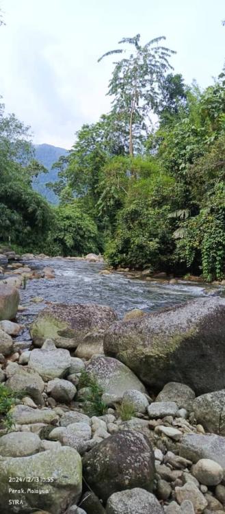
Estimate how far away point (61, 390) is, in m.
3.152
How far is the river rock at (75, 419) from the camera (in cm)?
266.4
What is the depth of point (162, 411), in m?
2.908
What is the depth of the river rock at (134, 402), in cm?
301.2
